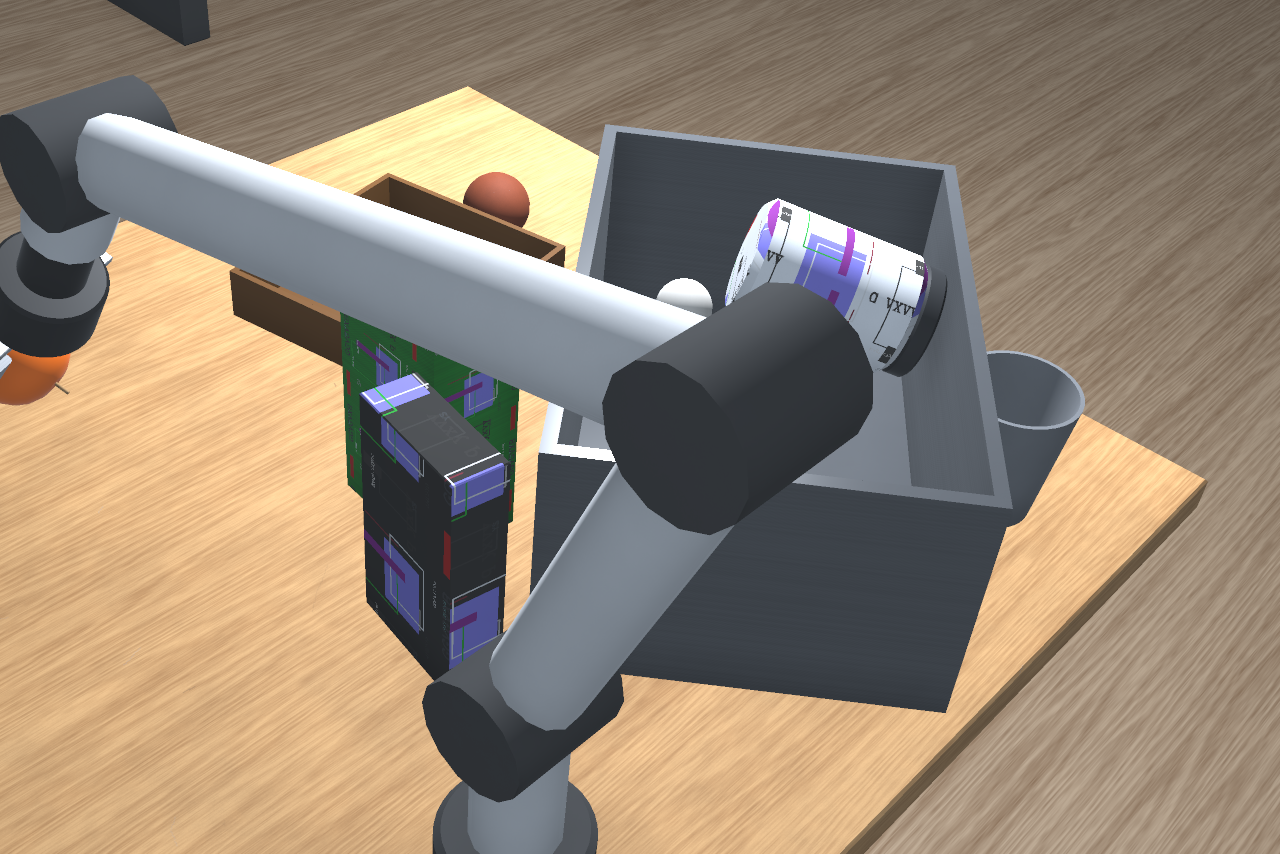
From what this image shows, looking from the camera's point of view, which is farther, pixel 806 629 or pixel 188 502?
pixel 188 502

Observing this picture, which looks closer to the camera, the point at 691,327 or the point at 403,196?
the point at 691,327

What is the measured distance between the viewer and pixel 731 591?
88.5 cm

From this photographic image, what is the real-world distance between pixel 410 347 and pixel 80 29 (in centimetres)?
240.9

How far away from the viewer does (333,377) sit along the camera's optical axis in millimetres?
1138

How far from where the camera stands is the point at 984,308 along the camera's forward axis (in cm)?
250.8

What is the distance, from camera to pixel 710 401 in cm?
49.7

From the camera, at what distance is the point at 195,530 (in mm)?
1000

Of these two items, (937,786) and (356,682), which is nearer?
(356,682)

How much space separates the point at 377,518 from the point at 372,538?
23 mm

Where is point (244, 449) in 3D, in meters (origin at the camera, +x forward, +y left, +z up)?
(1.066, 0.277, -0.016)

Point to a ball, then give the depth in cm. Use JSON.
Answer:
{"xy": [499, 197], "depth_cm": 126.4}

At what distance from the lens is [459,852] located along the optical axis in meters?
0.787

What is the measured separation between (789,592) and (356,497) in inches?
12.77

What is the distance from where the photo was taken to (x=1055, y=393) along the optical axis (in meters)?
1.061

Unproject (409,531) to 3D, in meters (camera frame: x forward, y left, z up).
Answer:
(0.869, 0.131, -0.060)

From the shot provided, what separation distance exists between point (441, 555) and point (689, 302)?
0.957 ft

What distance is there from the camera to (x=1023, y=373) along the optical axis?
3.513 feet
